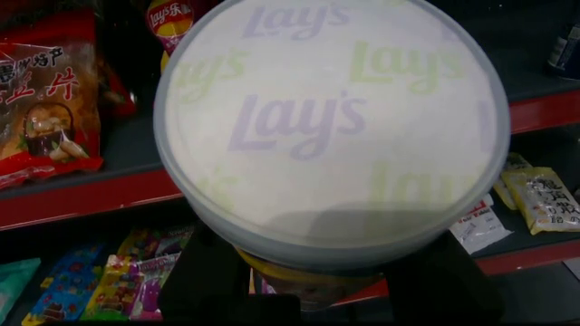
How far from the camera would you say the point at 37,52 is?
42.8cm

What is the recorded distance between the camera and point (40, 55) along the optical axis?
427 millimetres

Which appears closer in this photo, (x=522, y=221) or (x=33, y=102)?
(x=33, y=102)

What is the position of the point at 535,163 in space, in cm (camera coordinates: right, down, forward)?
(66.0, -1.3, 79.2)

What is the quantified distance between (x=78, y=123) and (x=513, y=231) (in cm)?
86.9

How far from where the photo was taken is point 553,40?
0.457 m

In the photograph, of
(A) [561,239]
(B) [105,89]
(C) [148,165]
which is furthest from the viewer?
(A) [561,239]

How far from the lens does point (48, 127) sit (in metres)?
0.390

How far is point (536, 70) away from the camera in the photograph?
1.316 ft

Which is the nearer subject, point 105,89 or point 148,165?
point 148,165

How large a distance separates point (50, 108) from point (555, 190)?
1.037 m

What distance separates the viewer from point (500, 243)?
2.152 ft

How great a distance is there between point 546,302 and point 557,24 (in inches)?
34.26

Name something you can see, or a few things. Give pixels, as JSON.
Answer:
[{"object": "white-lidded can", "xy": [331, 127]}]

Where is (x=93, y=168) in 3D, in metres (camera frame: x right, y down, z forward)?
(-0.256, 0.001, 0.383)

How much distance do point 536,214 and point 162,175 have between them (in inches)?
31.09

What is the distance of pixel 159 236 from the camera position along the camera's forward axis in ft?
2.606

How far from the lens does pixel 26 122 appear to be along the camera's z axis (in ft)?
1.297
